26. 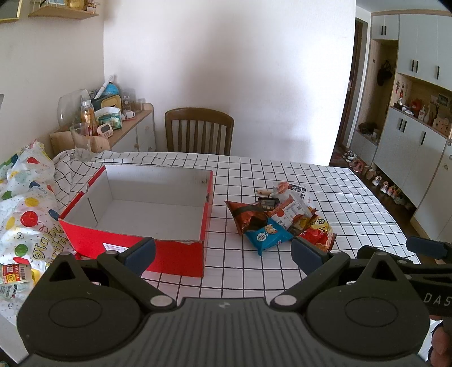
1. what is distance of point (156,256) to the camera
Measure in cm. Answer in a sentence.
I'd say 31.8 centimeters.
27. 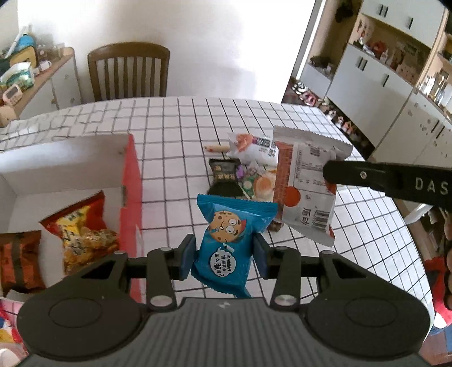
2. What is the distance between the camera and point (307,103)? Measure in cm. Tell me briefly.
Roughly 228.5 centimeters from the viewpoint.
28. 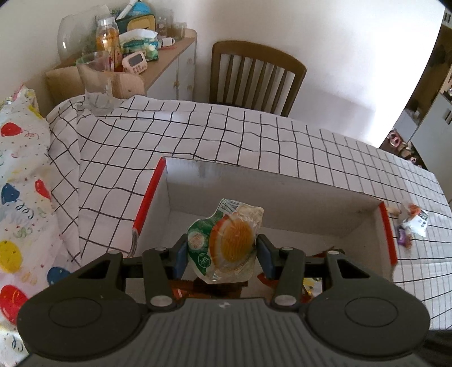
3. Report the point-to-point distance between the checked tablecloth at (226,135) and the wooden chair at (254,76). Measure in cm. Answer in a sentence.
It's about 69.6 centimeters.
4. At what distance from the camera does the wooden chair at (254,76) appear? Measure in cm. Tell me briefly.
Depth: 91.1 centimeters.
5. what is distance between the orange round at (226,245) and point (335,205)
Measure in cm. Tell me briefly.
Roughly 16.9 centimeters in a straight line.
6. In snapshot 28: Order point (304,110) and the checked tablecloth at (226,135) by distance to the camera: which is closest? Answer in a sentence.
The checked tablecloth at (226,135) is in front.
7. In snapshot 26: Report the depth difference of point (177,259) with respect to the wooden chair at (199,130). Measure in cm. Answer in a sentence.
That's about -95.8 centimeters.
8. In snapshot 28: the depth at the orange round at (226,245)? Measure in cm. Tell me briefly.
Approximately 12.3 centimeters.
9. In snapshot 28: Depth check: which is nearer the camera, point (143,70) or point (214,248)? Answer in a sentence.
Point (214,248) is the nearer one.
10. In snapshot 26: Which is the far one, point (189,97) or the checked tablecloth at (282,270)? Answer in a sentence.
That's point (189,97).
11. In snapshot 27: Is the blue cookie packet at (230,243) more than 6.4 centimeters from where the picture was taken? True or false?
True
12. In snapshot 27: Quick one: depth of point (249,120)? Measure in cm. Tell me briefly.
49.0 centimeters.
